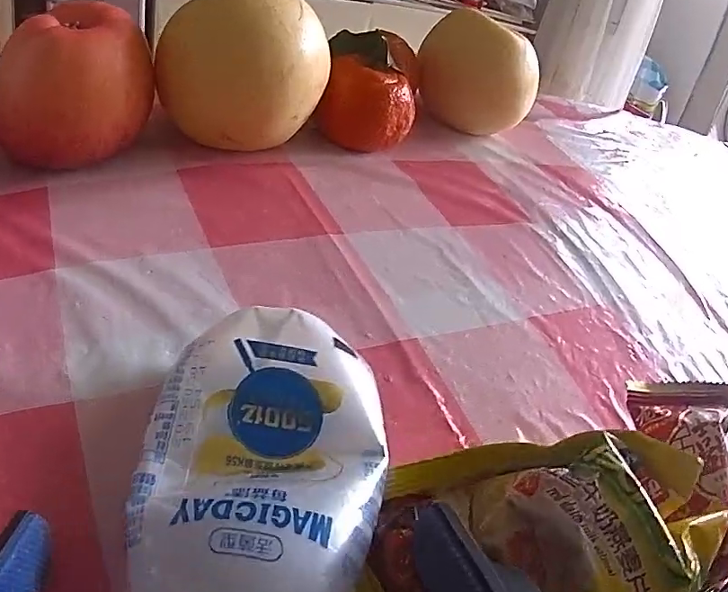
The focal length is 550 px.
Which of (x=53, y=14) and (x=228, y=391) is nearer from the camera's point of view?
(x=228, y=391)

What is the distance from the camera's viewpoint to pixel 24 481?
0.111 metres

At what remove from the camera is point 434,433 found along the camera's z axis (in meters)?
0.161

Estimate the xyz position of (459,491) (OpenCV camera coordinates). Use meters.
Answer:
(0.025, 0.046, 0.128)

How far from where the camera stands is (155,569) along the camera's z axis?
0.092 m

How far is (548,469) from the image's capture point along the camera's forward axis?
0.121 metres

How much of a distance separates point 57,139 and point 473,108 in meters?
0.233

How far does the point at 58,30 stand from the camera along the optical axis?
179mm

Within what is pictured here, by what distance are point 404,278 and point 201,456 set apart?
0.382 ft

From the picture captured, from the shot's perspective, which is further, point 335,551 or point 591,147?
point 591,147

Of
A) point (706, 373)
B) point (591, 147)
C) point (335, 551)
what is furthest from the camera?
point (591, 147)

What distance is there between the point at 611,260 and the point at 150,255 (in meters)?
0.228

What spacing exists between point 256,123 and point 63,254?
0.338ft

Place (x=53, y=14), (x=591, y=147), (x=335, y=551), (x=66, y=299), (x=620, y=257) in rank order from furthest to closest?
1. (x=591, y=147)
2. (x=620, y=257)
3. (x=53, y=14)
4. (x=66, y=299)
5. (x=335, y=551)

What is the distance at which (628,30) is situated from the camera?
151.4 cm

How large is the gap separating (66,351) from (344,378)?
0.268 feet

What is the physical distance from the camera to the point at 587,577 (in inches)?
4.06

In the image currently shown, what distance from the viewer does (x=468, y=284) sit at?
220 millimetres

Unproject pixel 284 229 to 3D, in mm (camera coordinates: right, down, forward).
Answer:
(-30, -26, 214)

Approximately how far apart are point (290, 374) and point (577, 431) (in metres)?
0.106

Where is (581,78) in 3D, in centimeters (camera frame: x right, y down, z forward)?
(74.0, -71.2, 162.0)

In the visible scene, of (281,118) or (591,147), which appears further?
(591,147)

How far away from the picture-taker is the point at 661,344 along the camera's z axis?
236 millimetres
